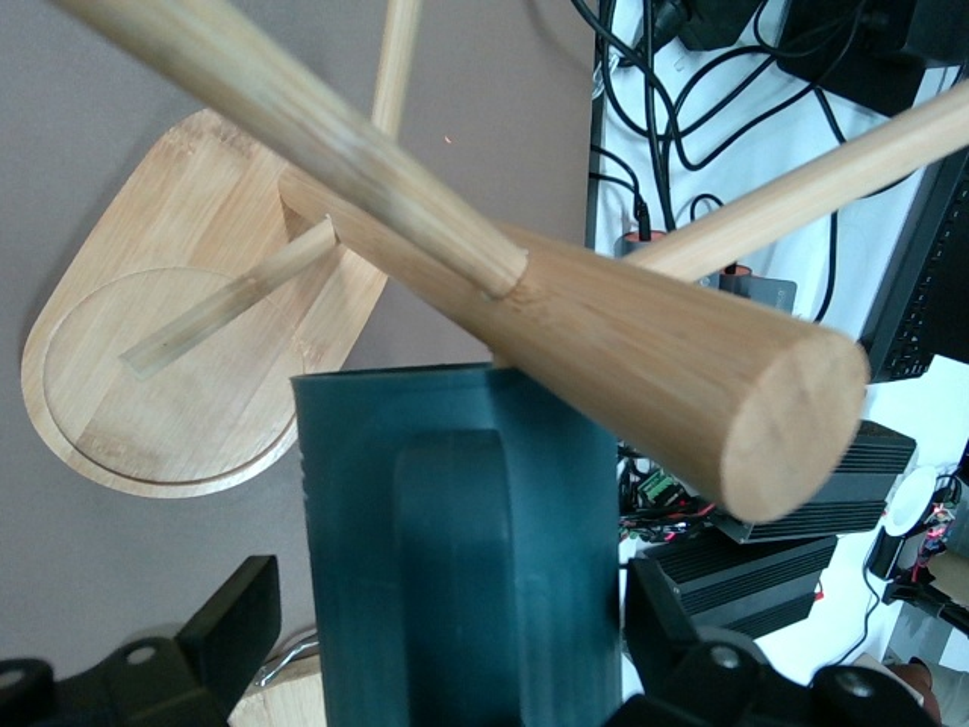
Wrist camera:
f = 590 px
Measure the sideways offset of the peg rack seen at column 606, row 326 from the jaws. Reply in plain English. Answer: Taken left-right from the claw, the peg rack seen at column 606, row 326 is located 1.0 in to the right.
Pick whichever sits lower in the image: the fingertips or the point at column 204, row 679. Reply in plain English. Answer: The point at column 204, row 679 is lower in the image.
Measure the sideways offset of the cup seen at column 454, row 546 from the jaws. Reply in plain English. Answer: Taken left-right from the claw, the cup seen at column 454, row 546 is located 0.2 in to the right.
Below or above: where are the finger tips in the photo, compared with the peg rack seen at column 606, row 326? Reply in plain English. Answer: In the photo, the finger tips are below the peg rack seen at column 606, row 326.
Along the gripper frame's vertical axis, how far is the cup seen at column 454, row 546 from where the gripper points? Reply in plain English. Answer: On the wrist cam picture, the cup seen at column 454, row 546 is away from where the fingers aim, vertically, by 1.4 in up.
